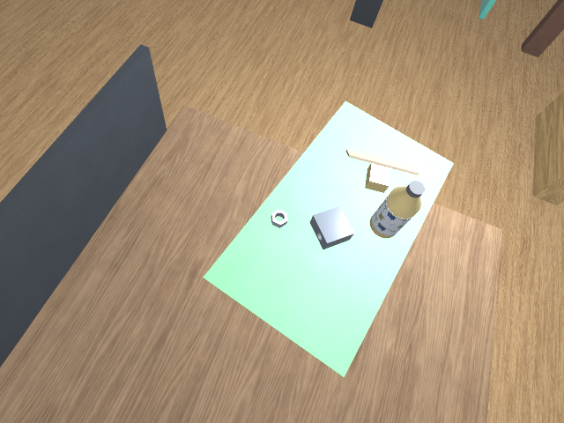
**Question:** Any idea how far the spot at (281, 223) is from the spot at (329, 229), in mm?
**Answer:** 100

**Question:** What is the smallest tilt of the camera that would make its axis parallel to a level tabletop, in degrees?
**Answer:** 62

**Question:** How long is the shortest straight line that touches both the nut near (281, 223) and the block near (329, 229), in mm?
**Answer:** 51

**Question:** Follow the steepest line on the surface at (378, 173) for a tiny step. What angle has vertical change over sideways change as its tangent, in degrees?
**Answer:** 0

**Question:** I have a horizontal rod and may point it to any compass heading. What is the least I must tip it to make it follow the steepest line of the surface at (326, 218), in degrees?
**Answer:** 0

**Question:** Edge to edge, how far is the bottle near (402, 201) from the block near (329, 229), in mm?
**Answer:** 59

